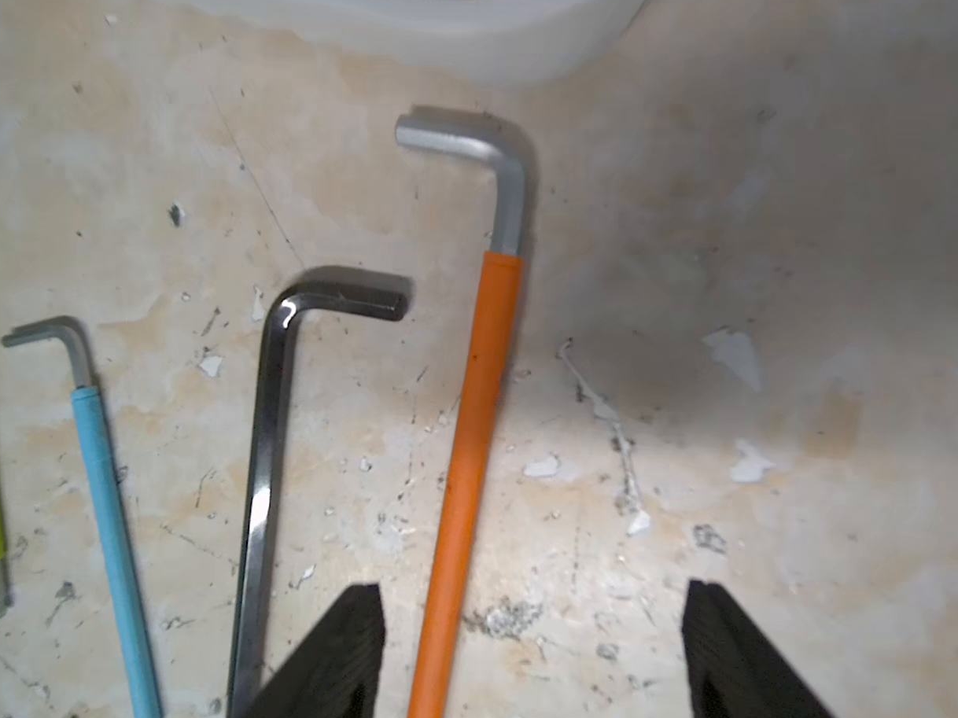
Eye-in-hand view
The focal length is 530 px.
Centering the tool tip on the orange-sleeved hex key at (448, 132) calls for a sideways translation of 2 cm to the left.
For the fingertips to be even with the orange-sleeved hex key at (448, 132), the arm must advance 9 cm.
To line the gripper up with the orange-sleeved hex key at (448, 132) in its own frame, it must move 6 cm up.
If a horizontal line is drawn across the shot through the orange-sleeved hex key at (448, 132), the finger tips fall below it.
